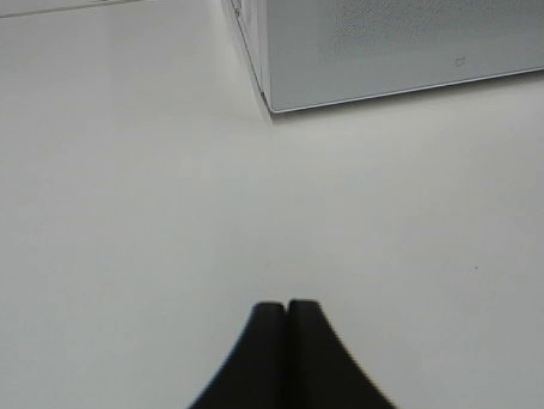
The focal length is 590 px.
**The spot at pixel [230, 127] is how far from the camera? Tell me briefly.**
Approximately 21.1 inches.

**Depth estimate for the spot at pixel [349, 138], please. Tell me briefly.**
It's 20.4 inches away.

**Is the spot at pixel [195, 184] or is the spot at pixel [28, 69] the farther one from the camera? Tell me briefly.**
The spot at pixel [28, 69], by depth.

**How far away from the viewer does the spot at pixel [340, 269] sit? Tell me briefly.**
Close to 16.8 inches.

**At what distance from the camera does the spot at pixel [160, 212] appear? Tell me briefly.**
18.6 inches or so.

**Depth to the spot at pixel [71, 316], please. Tell me briefly.**
Estimated at 16.3 inches.

